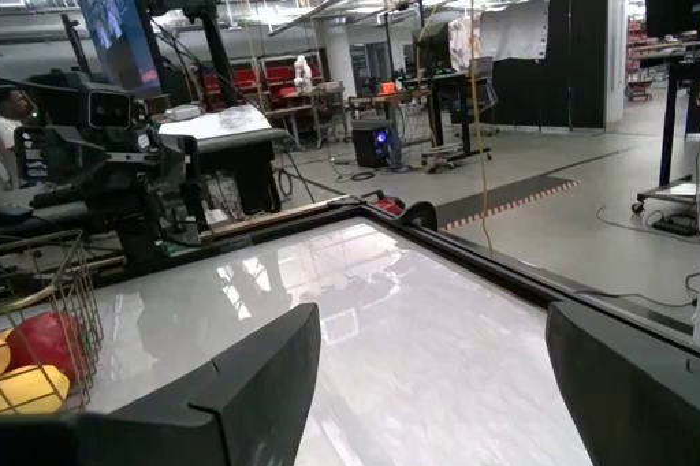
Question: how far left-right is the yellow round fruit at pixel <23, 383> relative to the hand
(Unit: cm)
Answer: It's 31.1 centimetres to the left.

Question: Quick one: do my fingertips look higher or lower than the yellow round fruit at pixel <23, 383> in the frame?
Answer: The fingertips are higher in the frame.

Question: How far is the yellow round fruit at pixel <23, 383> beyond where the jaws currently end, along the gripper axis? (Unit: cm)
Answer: 19.7 centimetres ahead.

